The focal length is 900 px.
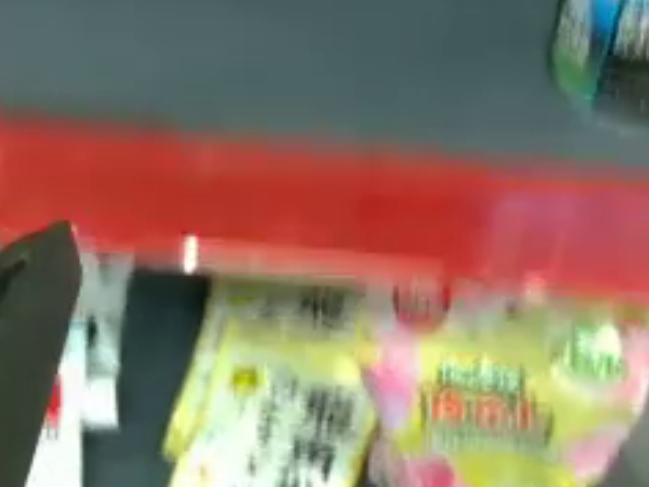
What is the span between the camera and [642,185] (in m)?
0.27

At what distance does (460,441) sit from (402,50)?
1.105 feet

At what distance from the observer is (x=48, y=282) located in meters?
0.12

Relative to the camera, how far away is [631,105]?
0.902 ft

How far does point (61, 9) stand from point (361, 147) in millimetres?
122

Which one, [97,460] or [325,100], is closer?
[325,100]

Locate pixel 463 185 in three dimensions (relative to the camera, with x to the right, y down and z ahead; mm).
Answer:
(43, -17, 273)

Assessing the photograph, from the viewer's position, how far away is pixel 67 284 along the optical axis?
0.12m

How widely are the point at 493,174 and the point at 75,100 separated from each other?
5.14 inches

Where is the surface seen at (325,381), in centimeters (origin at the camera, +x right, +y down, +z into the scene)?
(0.2, 10.8, 69.3)

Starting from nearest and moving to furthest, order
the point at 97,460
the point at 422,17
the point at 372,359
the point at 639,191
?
the point at 639,191
the point at 422,17
the point at 372,359
the point at 97,460

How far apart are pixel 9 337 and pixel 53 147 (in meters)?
0.19

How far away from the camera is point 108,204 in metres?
0.28

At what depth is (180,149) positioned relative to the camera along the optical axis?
276mm

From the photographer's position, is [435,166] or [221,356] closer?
[435,166]

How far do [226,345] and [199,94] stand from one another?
44.0 centimetres

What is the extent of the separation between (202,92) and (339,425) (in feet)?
1.42

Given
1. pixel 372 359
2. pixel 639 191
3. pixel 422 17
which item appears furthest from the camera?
pixel 372 359

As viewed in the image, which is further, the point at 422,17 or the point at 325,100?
the point at 422,17

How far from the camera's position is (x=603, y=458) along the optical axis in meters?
0.56

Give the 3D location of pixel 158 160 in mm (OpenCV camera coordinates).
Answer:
(-50, -25, 278)

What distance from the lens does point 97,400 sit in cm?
68.3

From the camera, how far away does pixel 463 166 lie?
0.890 ft
